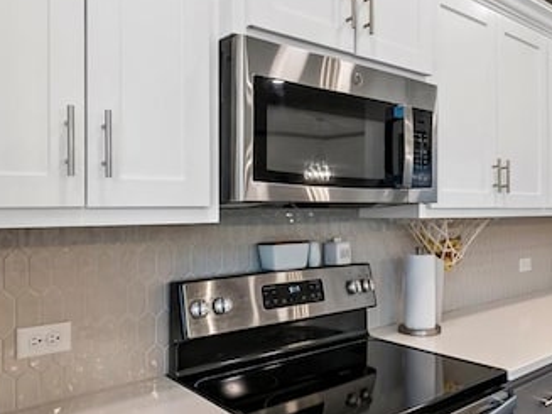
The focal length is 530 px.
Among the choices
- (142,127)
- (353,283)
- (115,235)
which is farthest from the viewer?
(353,283)

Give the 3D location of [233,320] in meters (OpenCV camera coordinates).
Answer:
(-0.12, 0.34, 1.66)

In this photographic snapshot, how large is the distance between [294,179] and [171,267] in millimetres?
480

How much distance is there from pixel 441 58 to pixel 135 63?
3.89 ft

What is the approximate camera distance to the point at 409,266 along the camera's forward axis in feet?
6.69

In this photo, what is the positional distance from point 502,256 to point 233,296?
171 cm

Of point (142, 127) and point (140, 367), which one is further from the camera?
point (140, 367)

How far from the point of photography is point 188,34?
1333 millimetres

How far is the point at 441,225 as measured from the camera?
7.46 ft

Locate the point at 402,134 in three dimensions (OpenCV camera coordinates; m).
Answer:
(0.42, -0.24, 1.69)

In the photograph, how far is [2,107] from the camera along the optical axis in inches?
43.9

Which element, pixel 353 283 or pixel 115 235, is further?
pixel 353 283

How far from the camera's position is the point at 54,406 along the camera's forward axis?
4.75ft

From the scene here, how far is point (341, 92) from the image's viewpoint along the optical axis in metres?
1.54

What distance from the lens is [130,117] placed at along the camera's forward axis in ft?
4.12

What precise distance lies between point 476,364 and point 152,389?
98 centimetres

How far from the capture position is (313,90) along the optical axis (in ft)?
4.87

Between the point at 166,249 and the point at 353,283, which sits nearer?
the point at 166,249

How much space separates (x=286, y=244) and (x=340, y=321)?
388mm

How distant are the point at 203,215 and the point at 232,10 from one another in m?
0.52

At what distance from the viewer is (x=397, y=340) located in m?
1.98

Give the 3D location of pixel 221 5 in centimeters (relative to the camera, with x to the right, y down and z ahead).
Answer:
(-13, -51, 138)

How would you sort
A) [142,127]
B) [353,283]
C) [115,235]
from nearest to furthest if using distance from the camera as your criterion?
[142,127]
[115,235]
[353,283]
